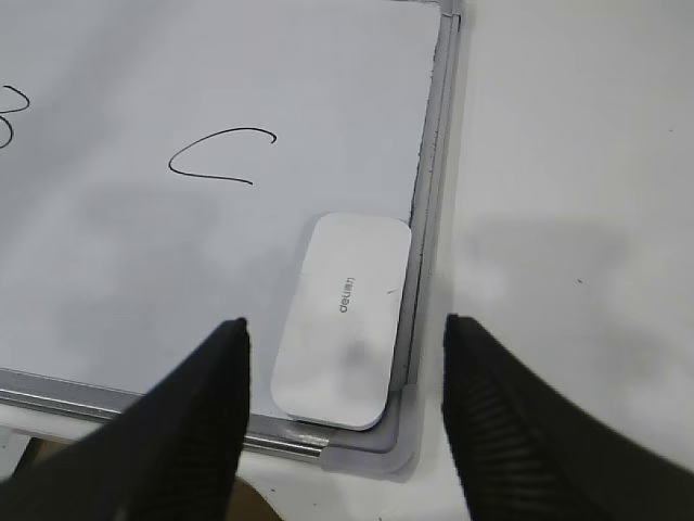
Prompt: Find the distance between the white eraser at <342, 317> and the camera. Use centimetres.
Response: 29.3 centimetres

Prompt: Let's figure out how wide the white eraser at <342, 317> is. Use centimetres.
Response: 6.0 centimetres

